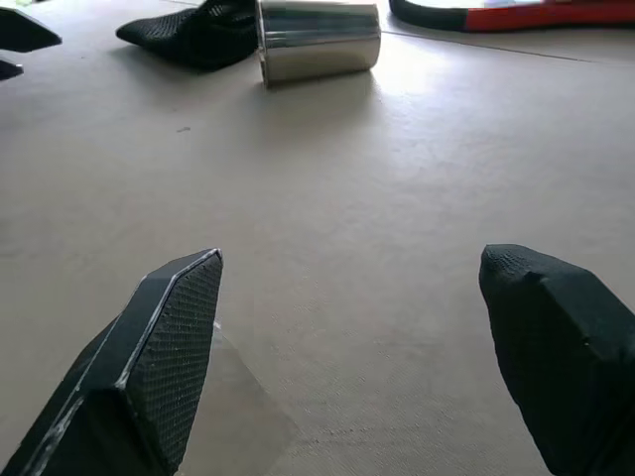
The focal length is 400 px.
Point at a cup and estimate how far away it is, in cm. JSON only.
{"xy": [317, 40], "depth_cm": 24.7}
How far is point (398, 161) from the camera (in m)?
0.186
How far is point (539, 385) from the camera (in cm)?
7.2
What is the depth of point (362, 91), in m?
0.246
